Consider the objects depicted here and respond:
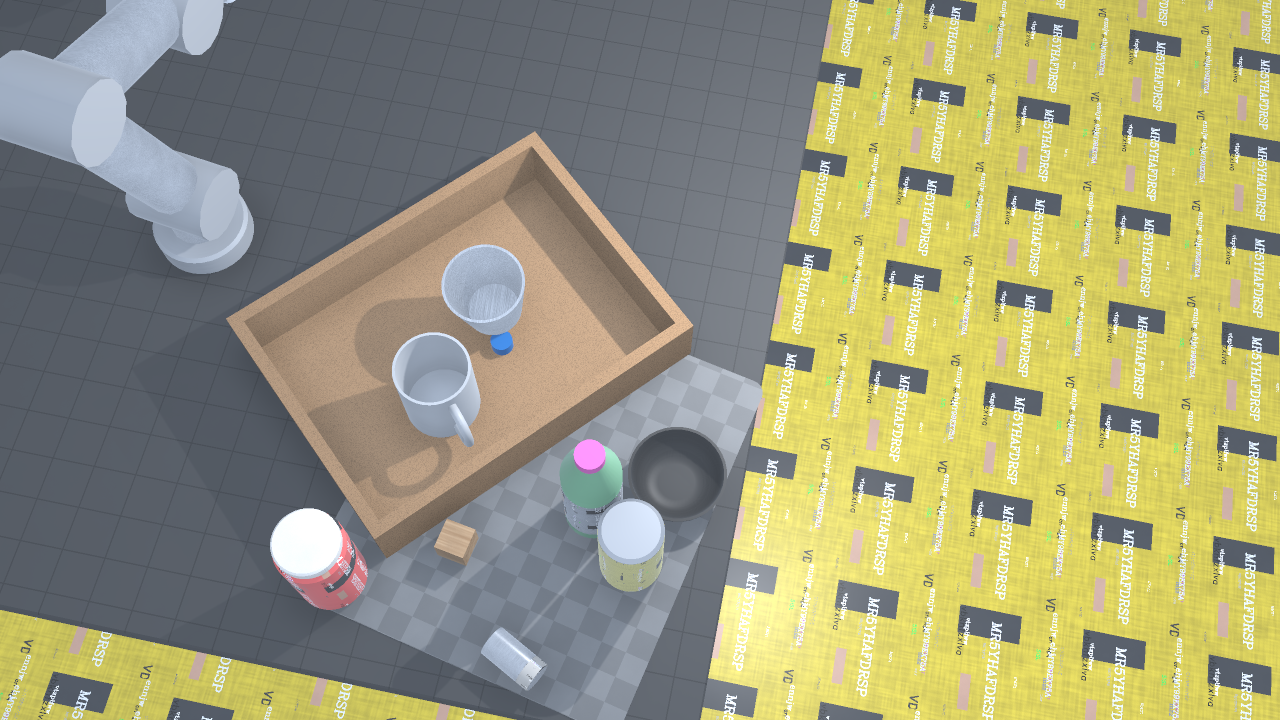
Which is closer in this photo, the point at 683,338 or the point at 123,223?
the point at 683,338

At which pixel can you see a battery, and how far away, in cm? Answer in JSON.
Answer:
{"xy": [514, 658], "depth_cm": 135.3}

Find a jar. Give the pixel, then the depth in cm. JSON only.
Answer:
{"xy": [318, 558], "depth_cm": 128.4}

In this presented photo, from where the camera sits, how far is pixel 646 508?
4.339 feet

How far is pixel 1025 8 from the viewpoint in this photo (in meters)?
2.591

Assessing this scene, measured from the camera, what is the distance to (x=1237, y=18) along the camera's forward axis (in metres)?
2.586

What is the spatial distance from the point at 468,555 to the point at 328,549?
0.576 ft

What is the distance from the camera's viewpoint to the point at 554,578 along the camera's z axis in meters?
1.419

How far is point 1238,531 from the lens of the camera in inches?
86.28

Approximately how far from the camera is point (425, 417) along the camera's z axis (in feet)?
4.663

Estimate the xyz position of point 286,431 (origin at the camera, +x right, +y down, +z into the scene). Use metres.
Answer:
(-0.386, 0.078, 1.481)

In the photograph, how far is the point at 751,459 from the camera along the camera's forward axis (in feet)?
7.324

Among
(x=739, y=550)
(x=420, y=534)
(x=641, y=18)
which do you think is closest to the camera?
(x=420, y=534)

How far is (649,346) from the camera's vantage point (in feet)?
4.728

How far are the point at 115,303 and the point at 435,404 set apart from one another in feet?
1.410

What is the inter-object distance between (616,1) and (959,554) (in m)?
1.045

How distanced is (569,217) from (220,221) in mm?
389

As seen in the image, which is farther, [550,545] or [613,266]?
[613,266]

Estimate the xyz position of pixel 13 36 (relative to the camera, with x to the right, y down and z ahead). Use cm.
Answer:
(-77.6, -40.1, 168.0)
